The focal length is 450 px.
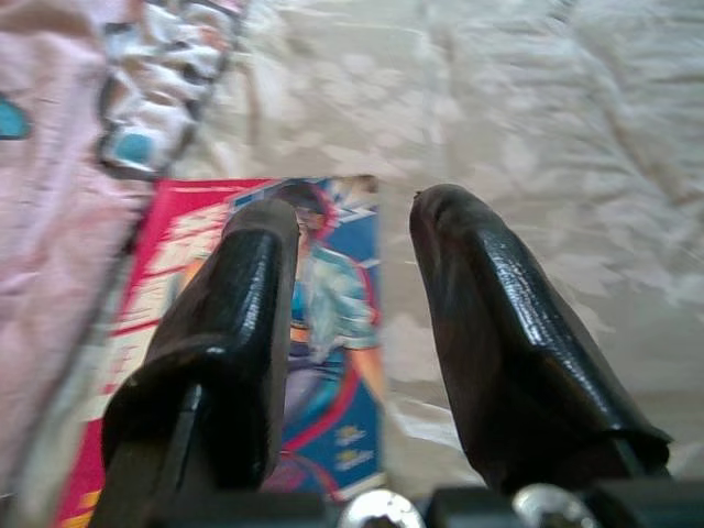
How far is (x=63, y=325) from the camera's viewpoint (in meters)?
0.236

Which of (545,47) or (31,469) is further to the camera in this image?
(545,47)

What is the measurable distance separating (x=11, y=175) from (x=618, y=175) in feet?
1.347

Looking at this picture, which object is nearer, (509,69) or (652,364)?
(652,364)

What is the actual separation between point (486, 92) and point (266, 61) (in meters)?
0.189

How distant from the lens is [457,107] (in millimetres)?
353

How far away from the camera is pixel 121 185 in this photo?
10.89 inches

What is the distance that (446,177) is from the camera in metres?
0.312

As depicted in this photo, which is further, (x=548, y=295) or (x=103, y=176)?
(x=103, y=176)

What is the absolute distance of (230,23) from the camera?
0.399 m

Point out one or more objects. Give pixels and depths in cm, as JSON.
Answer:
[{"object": "book", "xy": [319, 319], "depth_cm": 23.5}]

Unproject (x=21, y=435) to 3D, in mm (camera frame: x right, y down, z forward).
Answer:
(-159, 85, 213)

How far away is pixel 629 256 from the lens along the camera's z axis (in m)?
0.279

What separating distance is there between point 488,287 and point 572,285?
23.5 cm

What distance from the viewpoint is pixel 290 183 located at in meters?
0.288

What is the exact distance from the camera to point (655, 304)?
260 millimetres

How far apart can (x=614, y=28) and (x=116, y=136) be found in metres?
0.448

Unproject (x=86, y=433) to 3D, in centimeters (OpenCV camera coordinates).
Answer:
(-12.5, 8.3, 20.8)
